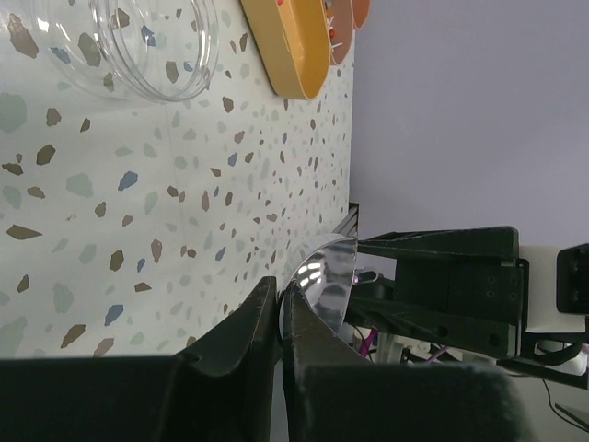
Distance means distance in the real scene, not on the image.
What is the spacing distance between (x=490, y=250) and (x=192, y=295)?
26.9 centimetres

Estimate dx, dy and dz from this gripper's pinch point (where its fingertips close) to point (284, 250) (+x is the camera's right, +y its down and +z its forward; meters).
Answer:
(-0.015, 0.016, 0.393)

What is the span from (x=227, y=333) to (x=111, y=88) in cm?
22.7

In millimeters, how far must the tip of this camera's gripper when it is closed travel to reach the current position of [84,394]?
118

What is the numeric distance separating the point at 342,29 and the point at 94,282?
48.2 cm

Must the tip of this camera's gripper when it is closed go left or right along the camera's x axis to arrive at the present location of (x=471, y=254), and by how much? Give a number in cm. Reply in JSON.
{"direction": "right", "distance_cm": 12.9}

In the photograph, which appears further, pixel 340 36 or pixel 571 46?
pixel 571 46

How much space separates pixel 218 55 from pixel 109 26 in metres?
0.12

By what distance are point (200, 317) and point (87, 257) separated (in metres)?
0.15

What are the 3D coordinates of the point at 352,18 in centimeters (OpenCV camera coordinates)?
(7.7, -30.2, 52.4)

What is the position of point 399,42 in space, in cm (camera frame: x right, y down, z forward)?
(19.4, -35.3, 69.4)

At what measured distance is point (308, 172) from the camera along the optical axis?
22.72 inches

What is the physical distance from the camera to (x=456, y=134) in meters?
0.72

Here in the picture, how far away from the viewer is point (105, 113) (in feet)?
0.79

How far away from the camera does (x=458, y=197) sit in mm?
761

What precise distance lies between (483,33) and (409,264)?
0.56 metres

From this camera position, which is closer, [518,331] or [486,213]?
[518,331]

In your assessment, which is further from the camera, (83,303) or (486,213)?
(486,213)

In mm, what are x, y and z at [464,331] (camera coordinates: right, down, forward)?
(111, 73, 242)

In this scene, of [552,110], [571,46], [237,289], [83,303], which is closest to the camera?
[83,303]

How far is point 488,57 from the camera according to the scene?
64.6 cm

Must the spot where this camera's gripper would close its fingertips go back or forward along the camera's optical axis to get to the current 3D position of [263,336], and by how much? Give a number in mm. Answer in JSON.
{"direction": "back", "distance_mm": 60}

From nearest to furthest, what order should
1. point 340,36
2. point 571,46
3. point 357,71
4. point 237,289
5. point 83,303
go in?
point 83,303
point 237,289
point 340,36
point 571,46
point 357,71

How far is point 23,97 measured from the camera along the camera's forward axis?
0.20 metres

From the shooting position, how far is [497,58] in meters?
0.64

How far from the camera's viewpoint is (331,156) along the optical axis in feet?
2.17

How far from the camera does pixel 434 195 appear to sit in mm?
780
